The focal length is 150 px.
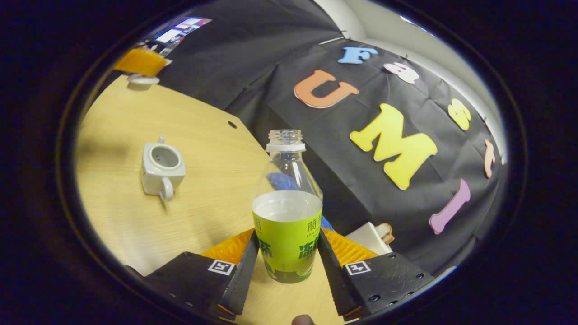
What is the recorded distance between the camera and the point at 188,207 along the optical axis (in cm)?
18.1

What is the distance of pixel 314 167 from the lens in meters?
0.551

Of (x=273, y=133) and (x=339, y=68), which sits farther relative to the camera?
(x=339, y=68)

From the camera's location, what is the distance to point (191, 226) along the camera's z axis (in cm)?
15.7

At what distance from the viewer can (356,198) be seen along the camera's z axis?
471mm

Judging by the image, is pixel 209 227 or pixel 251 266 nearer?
pixel 251 266

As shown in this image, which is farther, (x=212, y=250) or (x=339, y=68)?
(x=339, y=68)

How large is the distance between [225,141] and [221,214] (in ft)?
1.127

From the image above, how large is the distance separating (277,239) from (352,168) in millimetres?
472

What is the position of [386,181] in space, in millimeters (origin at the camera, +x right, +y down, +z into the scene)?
(352, 65, 441)

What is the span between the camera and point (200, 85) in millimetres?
624

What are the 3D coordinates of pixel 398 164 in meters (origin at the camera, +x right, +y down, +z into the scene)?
(0.408, -0.006, 0.432)

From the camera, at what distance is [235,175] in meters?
0.365

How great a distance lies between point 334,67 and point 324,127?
486mm

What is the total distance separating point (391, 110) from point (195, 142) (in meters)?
0.756

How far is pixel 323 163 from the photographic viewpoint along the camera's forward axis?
54.1 cm

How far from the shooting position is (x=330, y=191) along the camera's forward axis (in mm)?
516

